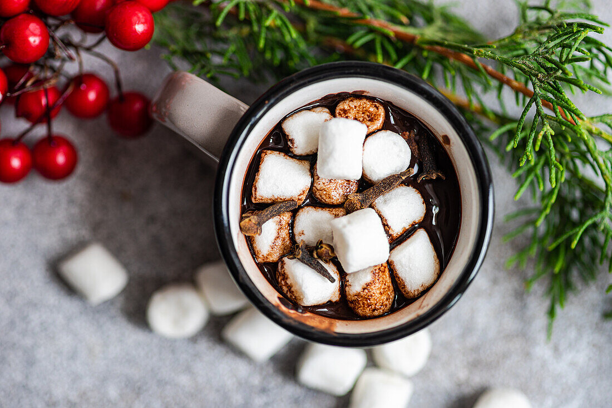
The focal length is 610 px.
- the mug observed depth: 15 cm.
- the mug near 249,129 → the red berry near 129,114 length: 7 cm.
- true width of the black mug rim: 7 cm.
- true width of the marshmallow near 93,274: 2 cm.
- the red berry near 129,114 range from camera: 21 cm.
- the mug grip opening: 7 cm.
